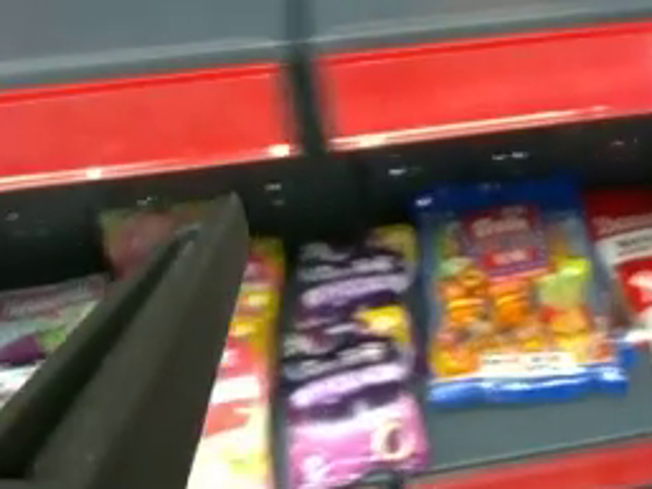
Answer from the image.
| the spot at x=475, y=67 distance from viewpoint (millimetres) | 350 |
| line length the spot at x=602, y=447 to the spot at x=39, y=150 (millimetres) | 482 |
| distance from camera to the spot at x=265, y=325 (millimetres) | 749 |
| the spot at x=39, y=150 depth from viewpoint (millimetres) | 378 |
